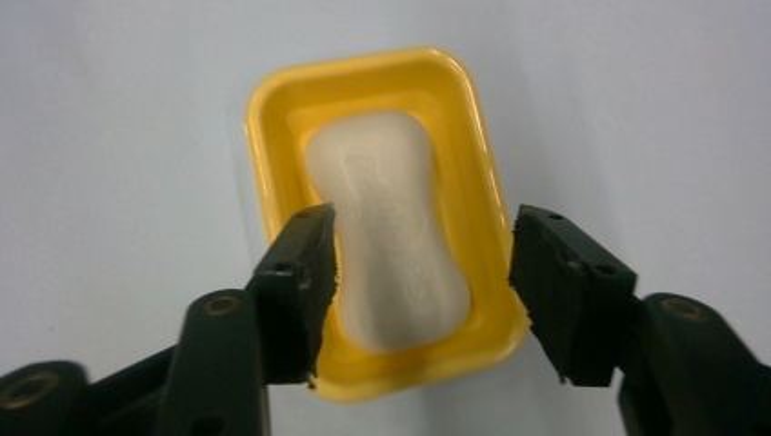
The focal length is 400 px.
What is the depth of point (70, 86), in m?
0.178
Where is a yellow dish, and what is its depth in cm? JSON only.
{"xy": [413, 80], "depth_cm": 16.6}
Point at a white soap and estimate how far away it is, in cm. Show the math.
Location: (406, 297)
Edge pixels: (363, 116), (413, 346)
Size in pixels = √((413 - 363)² + (346 - 116)²) = 235 px
True size ≈ 8.7 cm
Depth = focal length × true size / size in pixels = 400 × 8.7 / 235 = 14.8 cm
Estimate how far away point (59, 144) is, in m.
0.174
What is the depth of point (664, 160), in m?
0.203
